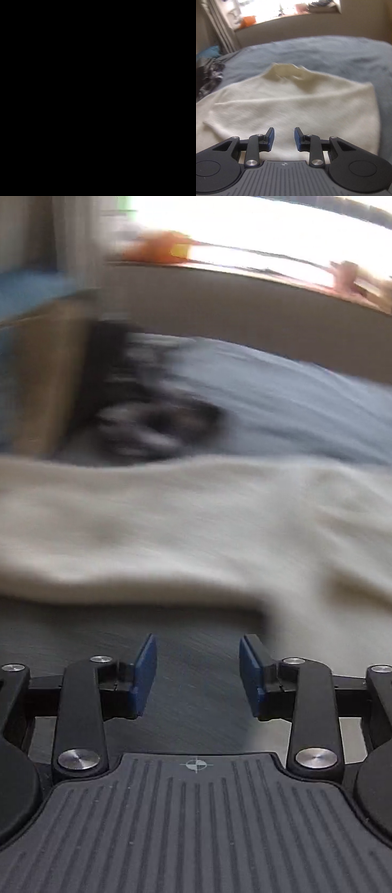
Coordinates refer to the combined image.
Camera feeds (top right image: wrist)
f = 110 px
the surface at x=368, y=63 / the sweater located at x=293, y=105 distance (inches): 13.0
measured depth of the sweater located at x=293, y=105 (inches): 9.8
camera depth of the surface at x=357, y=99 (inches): 8.7
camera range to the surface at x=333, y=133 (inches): 7.3
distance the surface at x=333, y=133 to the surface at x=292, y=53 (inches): 15.7
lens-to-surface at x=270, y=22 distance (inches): 46.1
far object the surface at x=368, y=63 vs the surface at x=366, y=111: surface at x=368, y=63
